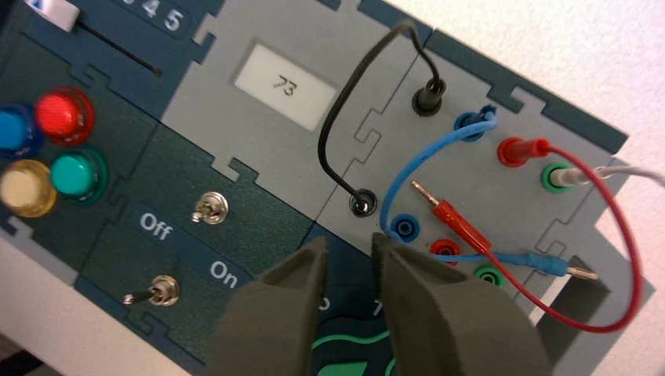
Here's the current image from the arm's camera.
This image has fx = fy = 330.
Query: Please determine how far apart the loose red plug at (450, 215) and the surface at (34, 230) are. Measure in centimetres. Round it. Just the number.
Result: 23
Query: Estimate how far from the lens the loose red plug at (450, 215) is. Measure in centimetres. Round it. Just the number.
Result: 16
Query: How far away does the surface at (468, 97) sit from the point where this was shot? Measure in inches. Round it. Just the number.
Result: 6
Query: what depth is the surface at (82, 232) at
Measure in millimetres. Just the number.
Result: 188
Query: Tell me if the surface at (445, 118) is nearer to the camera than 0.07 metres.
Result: no
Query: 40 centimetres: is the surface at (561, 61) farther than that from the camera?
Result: no
